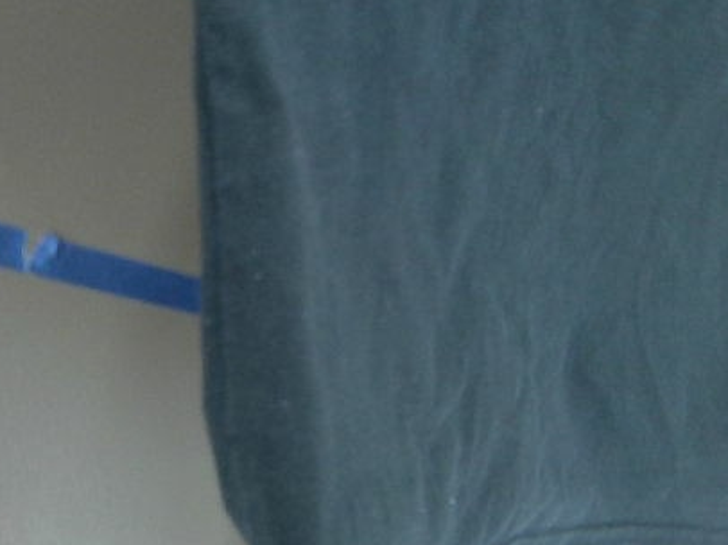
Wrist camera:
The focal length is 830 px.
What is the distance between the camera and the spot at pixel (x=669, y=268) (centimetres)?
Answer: Maybe 29.3 cm.
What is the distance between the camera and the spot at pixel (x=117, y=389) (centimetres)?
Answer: Maybe 21.2 cm.
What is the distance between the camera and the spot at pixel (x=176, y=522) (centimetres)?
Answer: Maybe 23.7 cm.
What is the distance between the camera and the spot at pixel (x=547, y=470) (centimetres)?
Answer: Maybe 27.7 cm.
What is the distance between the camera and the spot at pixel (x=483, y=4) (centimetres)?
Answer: Maybe 22.9 cm.
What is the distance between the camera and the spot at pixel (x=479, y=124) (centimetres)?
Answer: Maybe 23.8 cm.
